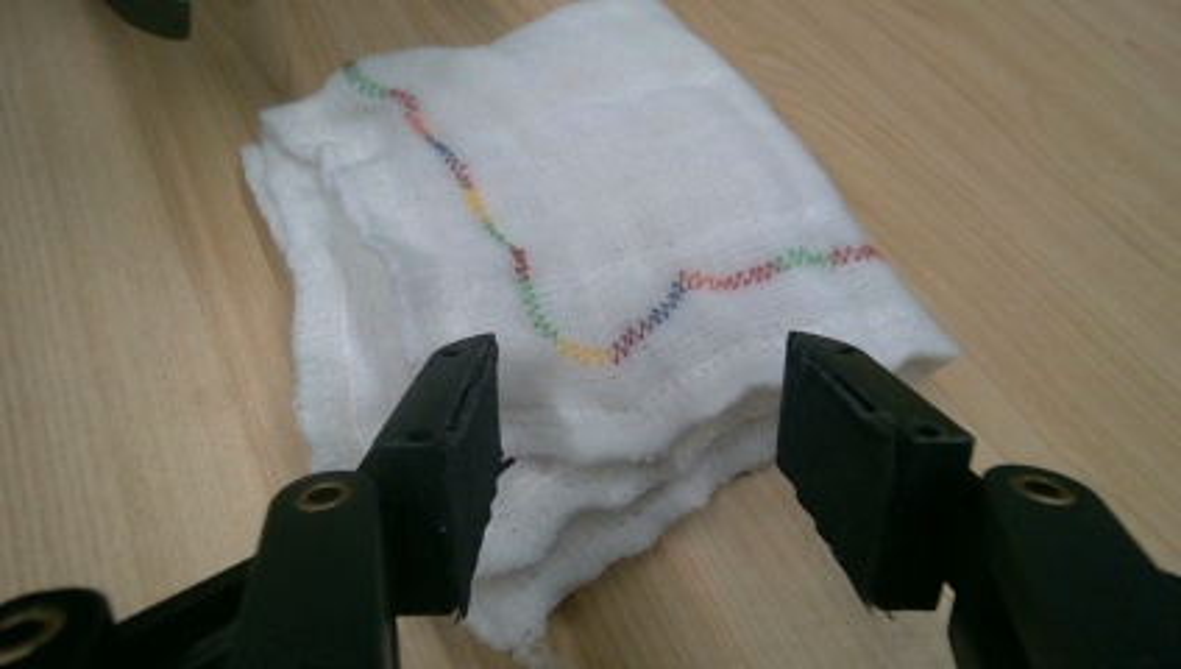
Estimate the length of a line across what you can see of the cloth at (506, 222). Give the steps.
Real span ≈ 14.5 cm
Endpoints: (389, 54), (703, 504)
Apparent span = √((703 − 389)² + (504 − 54)²) = 549 px
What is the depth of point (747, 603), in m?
0.13
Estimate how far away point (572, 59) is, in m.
0.16
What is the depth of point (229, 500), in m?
0.13
